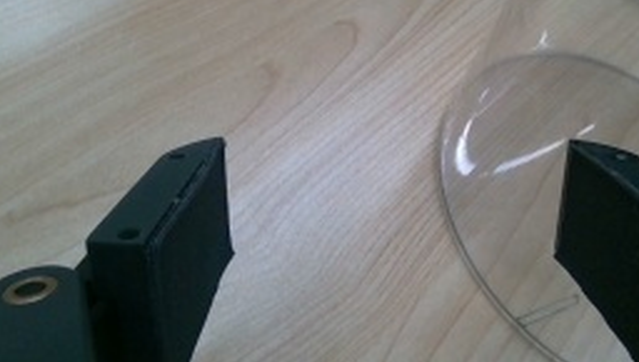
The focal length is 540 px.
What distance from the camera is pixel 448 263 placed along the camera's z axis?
17.5 centimetres

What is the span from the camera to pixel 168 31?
0.198 metres

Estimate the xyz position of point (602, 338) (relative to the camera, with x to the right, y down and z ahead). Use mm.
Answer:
(92, 51, 173)

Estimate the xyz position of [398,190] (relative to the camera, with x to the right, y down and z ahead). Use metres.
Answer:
(0.027, 0.003, 0.184)

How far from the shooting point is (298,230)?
0.561 feet

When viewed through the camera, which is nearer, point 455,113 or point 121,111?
point 121,111

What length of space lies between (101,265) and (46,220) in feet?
0.330

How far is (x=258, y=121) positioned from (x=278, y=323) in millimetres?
68

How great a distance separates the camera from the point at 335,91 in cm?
20.0

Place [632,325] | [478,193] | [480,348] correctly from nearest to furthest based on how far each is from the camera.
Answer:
[632,325] < [480,348] < [478,193]

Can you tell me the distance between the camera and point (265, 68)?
0.198 meters

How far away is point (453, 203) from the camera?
18.6cm

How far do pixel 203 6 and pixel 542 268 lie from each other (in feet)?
0.512

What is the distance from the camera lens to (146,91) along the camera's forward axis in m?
0.184

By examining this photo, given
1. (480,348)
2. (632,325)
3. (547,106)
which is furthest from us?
(547,106)

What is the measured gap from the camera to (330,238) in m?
0.172

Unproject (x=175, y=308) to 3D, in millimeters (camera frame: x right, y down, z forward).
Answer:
(-20, 17, 77)

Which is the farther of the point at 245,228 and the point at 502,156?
the point at 502,156

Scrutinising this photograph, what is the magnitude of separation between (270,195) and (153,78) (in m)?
0.059

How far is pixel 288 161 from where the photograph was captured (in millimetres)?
182

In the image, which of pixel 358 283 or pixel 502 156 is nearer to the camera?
pixel 358 283

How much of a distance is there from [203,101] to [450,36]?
0.109 metres

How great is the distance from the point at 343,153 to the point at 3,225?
0.103 m
